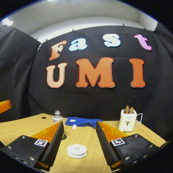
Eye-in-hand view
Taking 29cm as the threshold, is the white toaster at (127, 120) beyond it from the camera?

Yes

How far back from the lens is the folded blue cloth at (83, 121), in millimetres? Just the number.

590

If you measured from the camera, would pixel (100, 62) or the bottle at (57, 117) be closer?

bottle at (57, 117)

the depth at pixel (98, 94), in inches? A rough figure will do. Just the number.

26

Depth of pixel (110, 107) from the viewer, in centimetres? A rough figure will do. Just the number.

63

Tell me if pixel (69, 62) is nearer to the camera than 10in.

No

